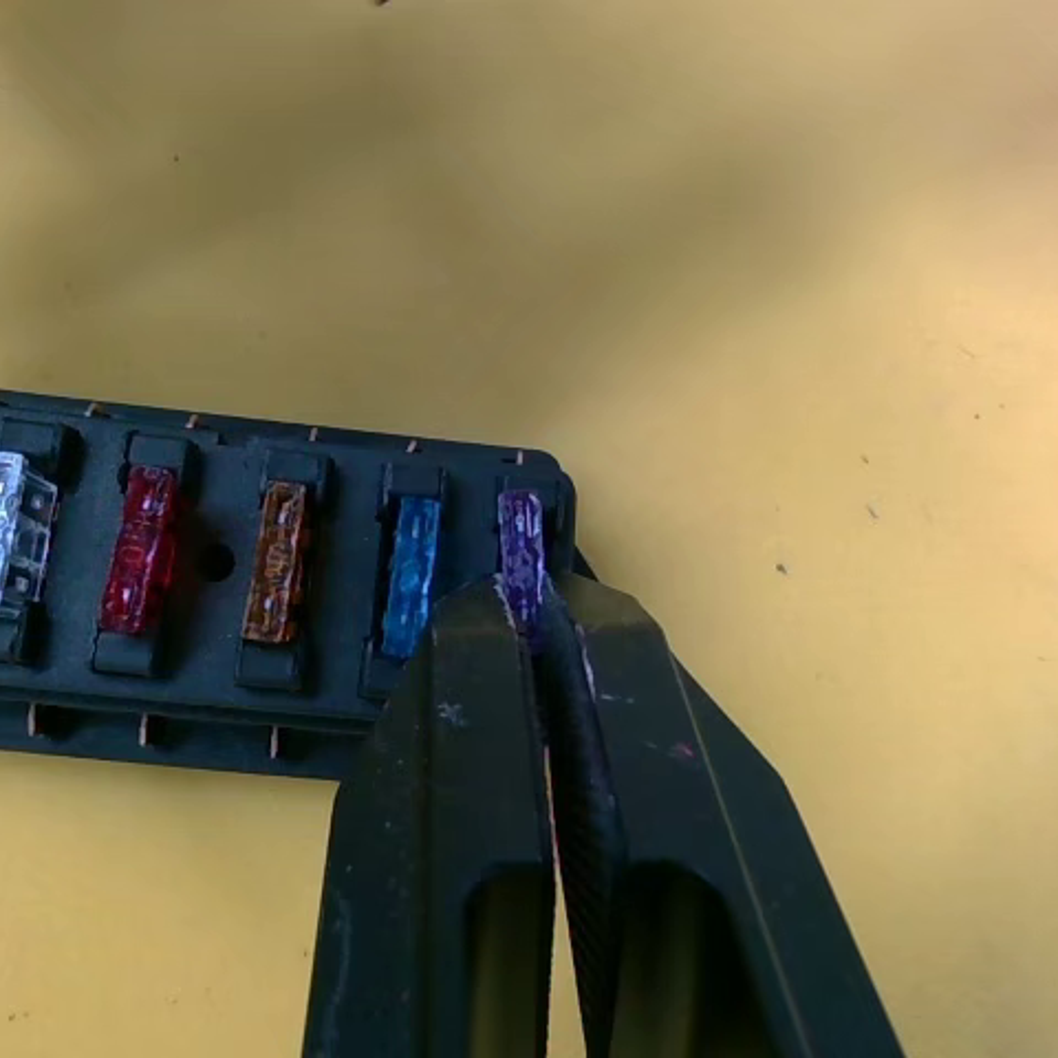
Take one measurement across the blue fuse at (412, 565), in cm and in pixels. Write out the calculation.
Actual size ≈ 2.2 cm
Edges: (399, 658), (422, 499)
Apparent size = √((422 - 399)² + (658 - 499)²) = 161 px
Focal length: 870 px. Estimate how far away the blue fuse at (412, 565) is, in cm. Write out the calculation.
Depth = focal length · actual size / apparent size = 870 · 2.2 / 161 = 11.9 cm
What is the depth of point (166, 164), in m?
0.16
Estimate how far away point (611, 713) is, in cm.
6.9
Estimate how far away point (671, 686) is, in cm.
7.2
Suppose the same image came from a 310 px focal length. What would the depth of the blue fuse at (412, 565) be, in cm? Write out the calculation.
Depth = focal length · actual size / apparent size = 310 · 2.2 / 161 = 4.2 cm
